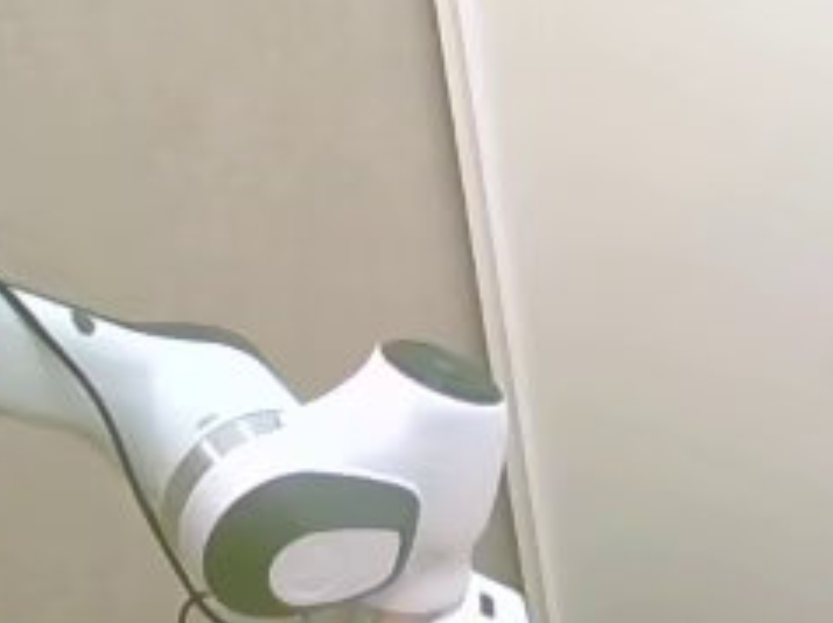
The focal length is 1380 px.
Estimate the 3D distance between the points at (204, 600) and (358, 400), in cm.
17.1
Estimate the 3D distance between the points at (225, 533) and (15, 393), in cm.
12.3
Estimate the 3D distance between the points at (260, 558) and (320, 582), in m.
0.037
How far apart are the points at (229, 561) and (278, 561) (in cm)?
2.2
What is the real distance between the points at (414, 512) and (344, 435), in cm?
5.3
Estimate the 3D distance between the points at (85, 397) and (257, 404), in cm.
8.4
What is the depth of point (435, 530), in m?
0.714
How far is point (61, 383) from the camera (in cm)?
66.5
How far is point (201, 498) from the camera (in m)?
0.647
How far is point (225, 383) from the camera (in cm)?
69.5
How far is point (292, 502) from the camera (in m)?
0.641
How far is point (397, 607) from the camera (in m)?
0.735
